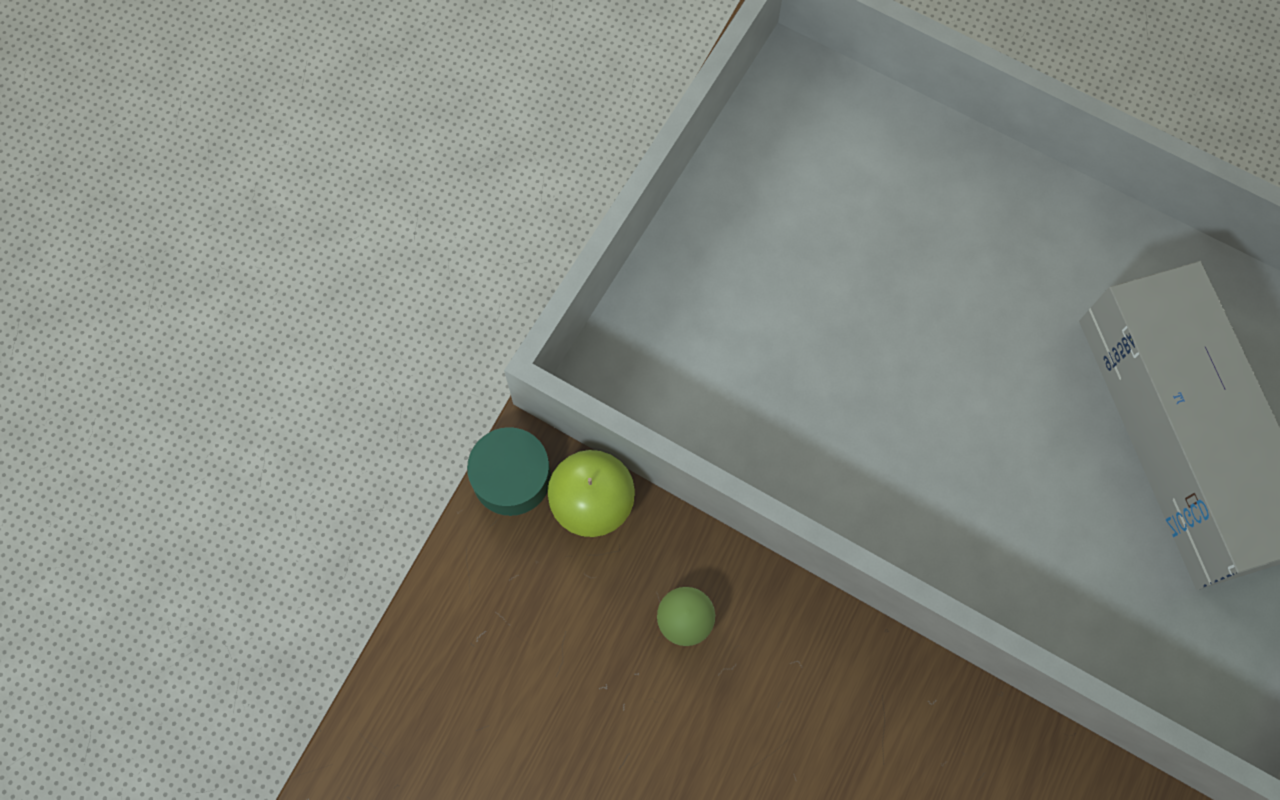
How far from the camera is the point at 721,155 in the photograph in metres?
1.020

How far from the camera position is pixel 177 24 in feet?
6.030

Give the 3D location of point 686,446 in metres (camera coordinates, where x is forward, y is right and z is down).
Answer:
(0.945, 0.034, 0.034)

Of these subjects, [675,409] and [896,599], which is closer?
[896,599]

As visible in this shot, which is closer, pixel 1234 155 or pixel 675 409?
pixel 675 409

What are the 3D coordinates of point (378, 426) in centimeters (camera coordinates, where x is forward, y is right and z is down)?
(165.5, -33.4, 3.4)

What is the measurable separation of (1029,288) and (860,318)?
0.132m

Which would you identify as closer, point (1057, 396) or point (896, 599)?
point (896, 599)

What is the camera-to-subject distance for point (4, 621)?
1.575 m

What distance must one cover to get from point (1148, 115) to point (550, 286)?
865 mm

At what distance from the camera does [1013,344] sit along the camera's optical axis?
0.972 metres

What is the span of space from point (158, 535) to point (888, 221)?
1042 millimetres

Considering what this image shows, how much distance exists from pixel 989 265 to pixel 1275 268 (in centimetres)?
21.9

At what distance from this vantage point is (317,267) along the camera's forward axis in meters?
1.723

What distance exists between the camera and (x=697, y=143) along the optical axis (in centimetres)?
101.2

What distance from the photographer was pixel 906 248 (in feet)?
3.267

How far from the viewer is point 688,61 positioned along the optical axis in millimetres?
1825
